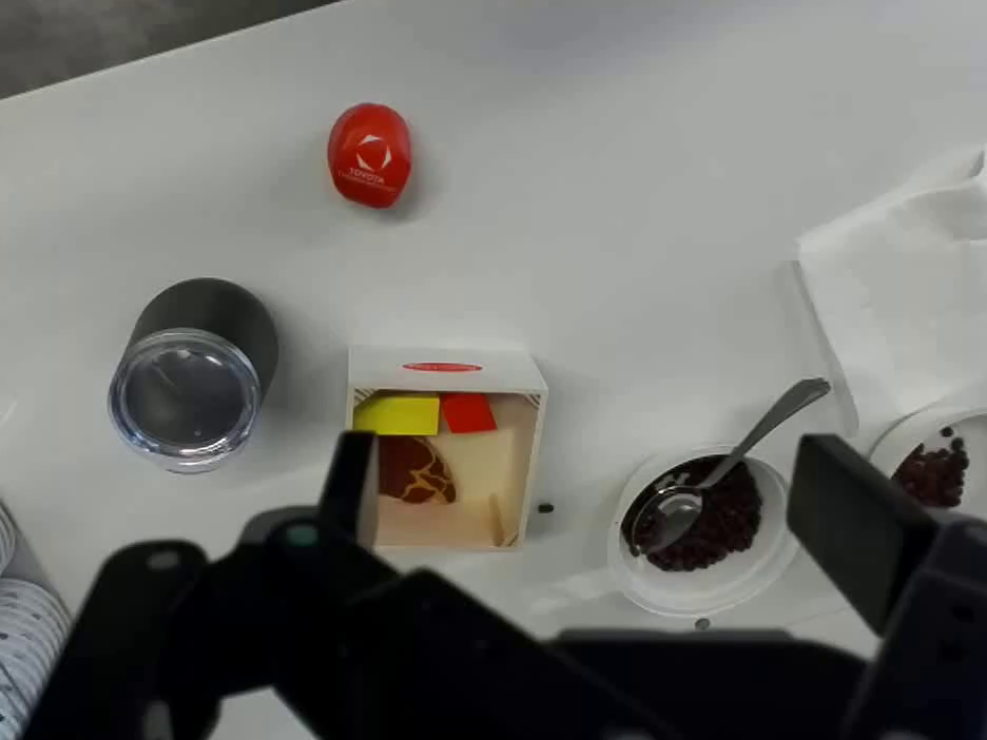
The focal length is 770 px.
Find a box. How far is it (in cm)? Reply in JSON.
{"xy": [488, 458], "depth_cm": 59.0}
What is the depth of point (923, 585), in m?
0.096
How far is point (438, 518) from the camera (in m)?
0.587
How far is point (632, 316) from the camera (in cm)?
55.6
